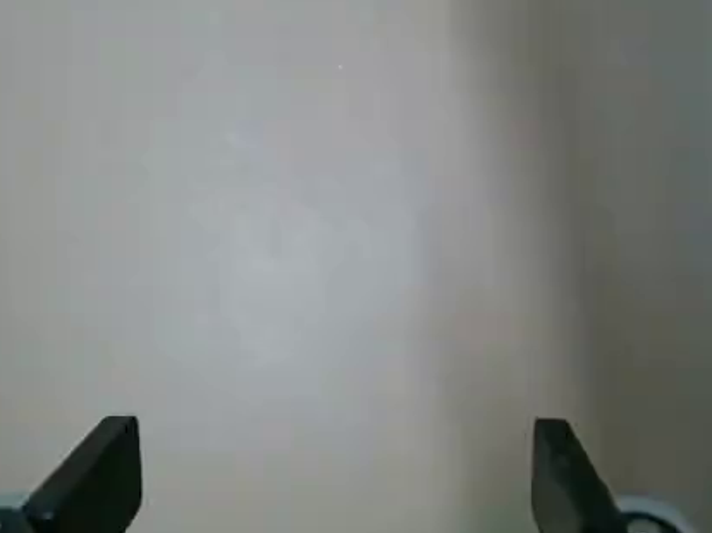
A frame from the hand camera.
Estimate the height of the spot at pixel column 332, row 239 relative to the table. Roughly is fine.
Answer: about 0 centimeters
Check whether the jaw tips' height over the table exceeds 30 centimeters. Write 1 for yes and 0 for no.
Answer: 1
